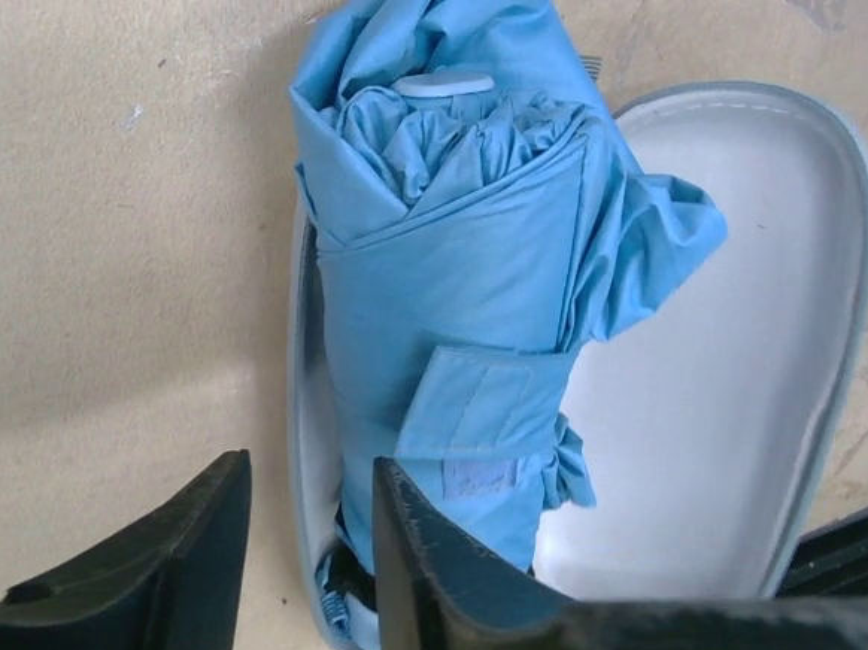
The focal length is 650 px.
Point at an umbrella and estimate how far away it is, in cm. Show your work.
Location: (455, 298)
Endpoints: (324, 299), (713, 250)
Span in pixels = sqrt((713 - 324)^2 + (299 - 250)^2) = 392 px
True span: about 8.9 cm
Depth = focal length * true span / span in pixels = 650 * 8.9 / 392 = 14.8 cm
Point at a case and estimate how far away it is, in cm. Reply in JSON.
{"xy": [730, 358], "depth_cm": 26.2}
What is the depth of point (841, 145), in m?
0.240
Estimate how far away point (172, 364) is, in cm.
18.9
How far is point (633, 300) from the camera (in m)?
0.150
